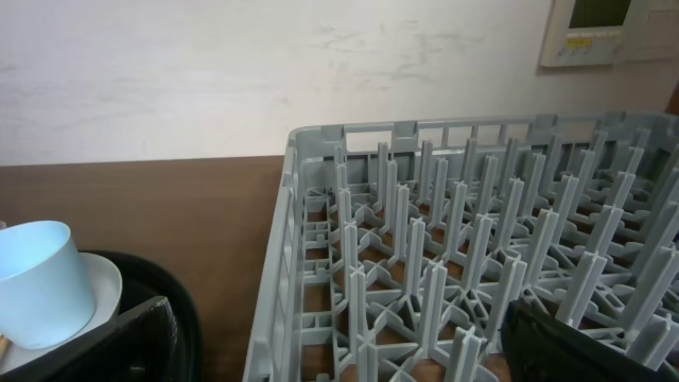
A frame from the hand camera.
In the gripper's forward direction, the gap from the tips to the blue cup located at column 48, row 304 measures 0.125 meters.
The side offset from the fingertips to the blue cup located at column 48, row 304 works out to 0.218 meters left.
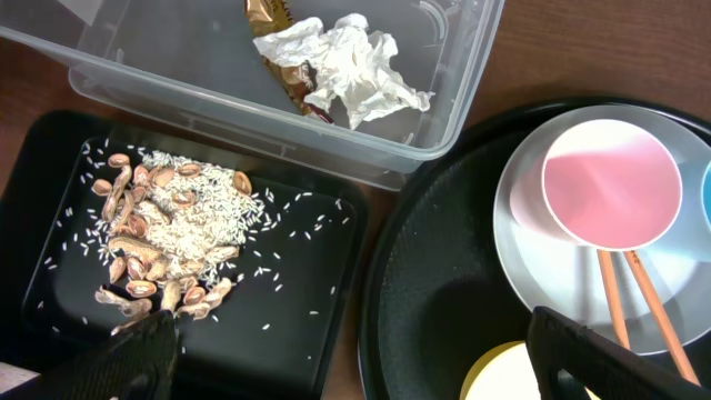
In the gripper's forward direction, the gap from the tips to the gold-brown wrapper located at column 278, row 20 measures 0.266 meters.
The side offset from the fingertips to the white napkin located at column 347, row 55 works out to 0.007 meters left.
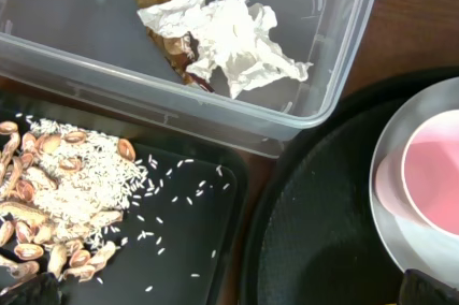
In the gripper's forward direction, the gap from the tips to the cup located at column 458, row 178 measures 0.153 meters.
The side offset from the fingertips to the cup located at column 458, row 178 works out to 0.165 meters right.
